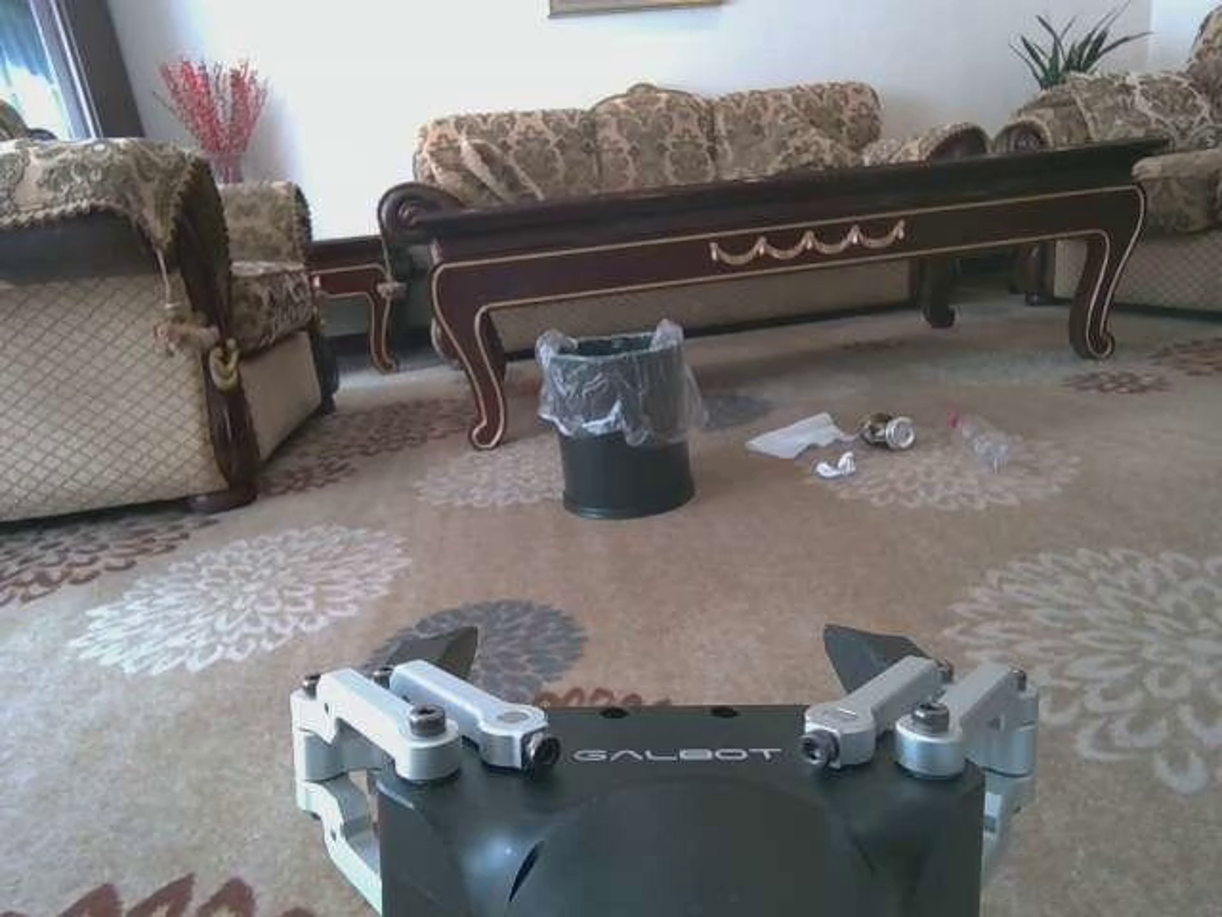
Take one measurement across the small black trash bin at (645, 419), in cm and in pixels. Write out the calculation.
Actual size ≈ 24.1 cm
Edge pixels: (557, 427), (704, 415)
Size in the image = √((704 - 557)² + (427 - 415)²) = 147 px
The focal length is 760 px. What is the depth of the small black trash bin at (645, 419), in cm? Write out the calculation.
Depth = focal length × actual size / size in the image = 760 × 24.1 / 147 = 124.6 cm
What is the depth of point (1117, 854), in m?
0.515
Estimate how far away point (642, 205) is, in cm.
158.3
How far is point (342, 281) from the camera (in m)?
2.750
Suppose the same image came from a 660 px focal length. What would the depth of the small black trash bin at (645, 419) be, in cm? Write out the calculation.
Depth = focal length × actual size / size in the image = 660 × 24.1 / 147 = 108.2 cm
